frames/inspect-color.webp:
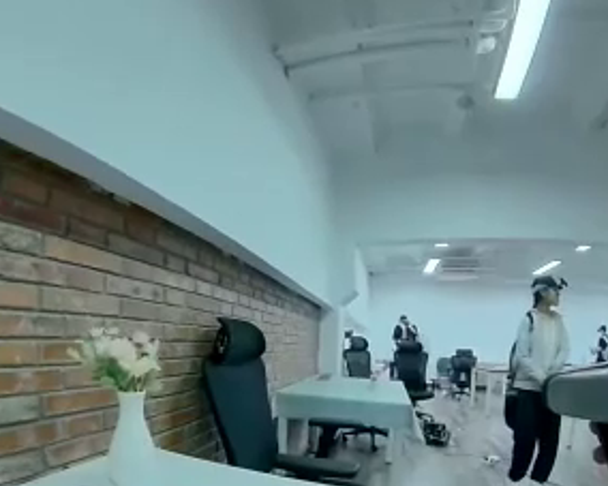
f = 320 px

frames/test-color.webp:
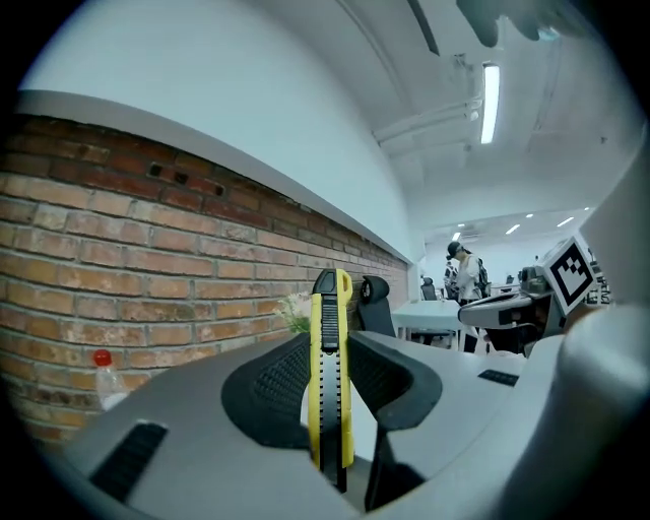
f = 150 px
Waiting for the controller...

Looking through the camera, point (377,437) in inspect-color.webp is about 292 cm away.
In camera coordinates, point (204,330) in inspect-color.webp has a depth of 111 cm.
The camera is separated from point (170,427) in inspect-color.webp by 82 cm.
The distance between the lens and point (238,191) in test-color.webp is 42 cm.
